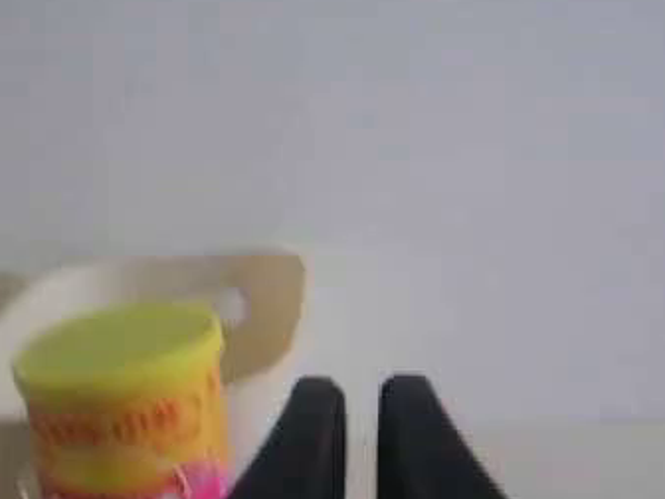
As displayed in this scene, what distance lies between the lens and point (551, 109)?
63.6cm

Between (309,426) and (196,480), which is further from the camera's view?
(196,480)

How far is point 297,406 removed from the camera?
108 mm

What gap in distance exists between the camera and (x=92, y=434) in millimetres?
318

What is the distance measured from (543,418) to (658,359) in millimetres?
91

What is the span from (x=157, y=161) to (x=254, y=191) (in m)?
0.069

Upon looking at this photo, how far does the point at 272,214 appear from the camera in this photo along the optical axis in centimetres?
67.4

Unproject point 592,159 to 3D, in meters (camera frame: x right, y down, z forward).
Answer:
(0.174, -0.060, 0.645)

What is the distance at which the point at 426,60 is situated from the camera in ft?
2.073

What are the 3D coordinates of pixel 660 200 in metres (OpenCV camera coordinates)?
(0.221, -0.033, 0.650)

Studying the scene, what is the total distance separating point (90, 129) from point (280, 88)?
5.23 inches

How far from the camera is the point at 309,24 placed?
0.631m

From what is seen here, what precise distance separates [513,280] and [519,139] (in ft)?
0.327

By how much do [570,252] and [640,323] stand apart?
0.235 feet

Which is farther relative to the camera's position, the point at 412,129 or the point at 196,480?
the point at 412,129

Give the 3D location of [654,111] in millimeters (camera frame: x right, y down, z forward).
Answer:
(212, -91, 631)

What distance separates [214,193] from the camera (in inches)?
26.50

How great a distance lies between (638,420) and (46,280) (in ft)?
1.377

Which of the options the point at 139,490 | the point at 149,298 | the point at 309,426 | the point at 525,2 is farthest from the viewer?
the point at 149,298

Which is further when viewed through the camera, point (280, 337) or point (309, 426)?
point (280, 337)

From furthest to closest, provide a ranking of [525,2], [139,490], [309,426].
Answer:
1. [525,2]
2. [139,490]
3. [309,426]

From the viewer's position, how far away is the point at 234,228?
0.680 m

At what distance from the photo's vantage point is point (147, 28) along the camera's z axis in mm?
640
